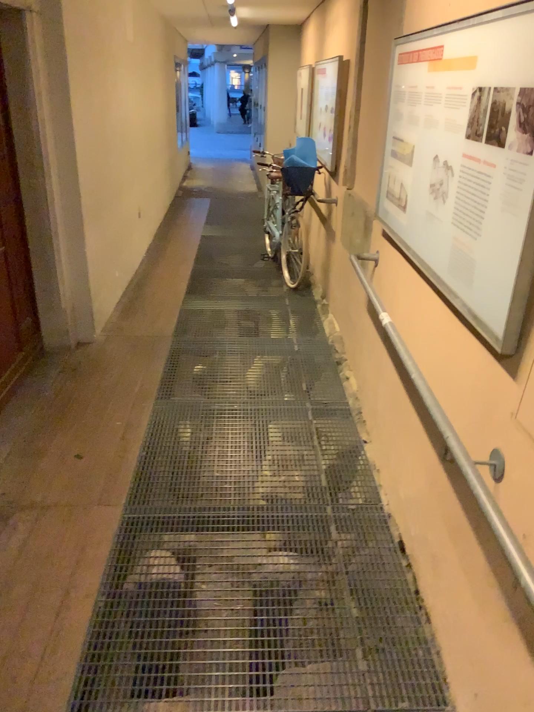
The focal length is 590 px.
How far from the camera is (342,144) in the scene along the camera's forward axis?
4.88 meters

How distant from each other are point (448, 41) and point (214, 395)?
7.53 feet

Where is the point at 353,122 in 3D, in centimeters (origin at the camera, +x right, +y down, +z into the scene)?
(68, -176, 459)

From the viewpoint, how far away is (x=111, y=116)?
4.59m

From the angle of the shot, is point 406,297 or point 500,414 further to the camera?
point 406,297

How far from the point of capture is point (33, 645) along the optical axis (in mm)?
1995

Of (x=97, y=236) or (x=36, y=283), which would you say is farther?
(x=97, y=236)

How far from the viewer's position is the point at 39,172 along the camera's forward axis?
3.65 metres

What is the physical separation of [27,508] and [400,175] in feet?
7.58

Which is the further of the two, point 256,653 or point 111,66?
point 111,66

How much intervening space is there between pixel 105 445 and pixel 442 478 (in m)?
1.80

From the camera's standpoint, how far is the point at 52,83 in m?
3.57

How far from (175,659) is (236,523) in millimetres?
716

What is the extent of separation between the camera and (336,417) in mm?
3512

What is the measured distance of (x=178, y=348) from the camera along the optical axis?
14.1 feet

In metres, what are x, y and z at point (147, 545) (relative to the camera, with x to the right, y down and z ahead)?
(-0.50, 0.83, 2.47)

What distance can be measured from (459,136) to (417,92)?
0.68 m

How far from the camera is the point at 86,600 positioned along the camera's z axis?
2.17 meters

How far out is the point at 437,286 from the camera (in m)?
2.22

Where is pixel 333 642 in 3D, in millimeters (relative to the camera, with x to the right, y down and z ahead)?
(240, 1042, 2084)

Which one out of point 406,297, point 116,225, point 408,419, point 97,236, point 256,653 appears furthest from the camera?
point 116,225

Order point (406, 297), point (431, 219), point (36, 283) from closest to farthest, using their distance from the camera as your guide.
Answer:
point (431, 219) → point (406, 297) → point (36, 283)

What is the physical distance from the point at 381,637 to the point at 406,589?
0.24m
